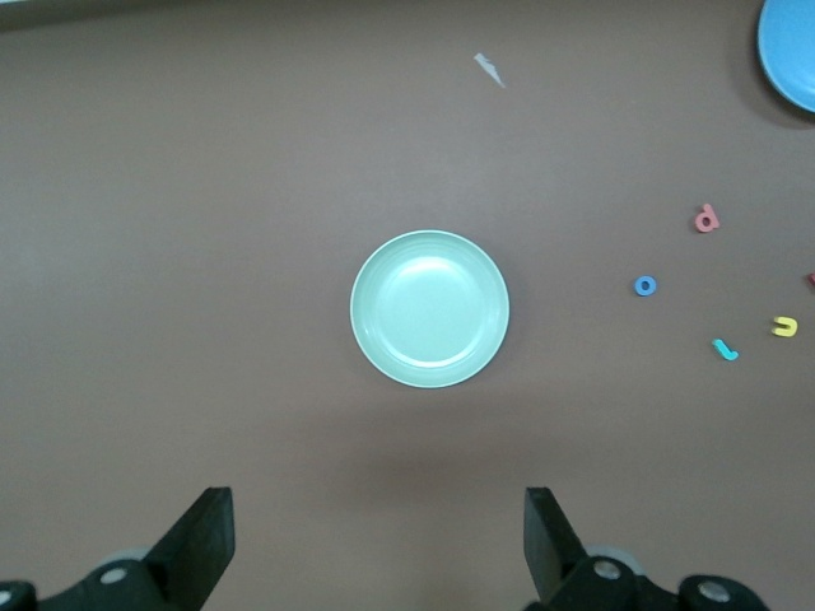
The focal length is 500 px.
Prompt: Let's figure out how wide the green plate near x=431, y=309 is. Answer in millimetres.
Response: 196 millimetres

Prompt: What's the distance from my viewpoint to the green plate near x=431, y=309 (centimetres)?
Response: 63.3 centimetres

